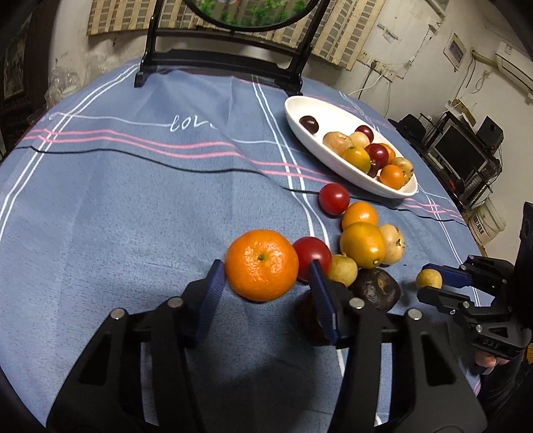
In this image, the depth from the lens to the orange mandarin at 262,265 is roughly 11 cm.
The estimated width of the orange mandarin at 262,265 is 4 cm.
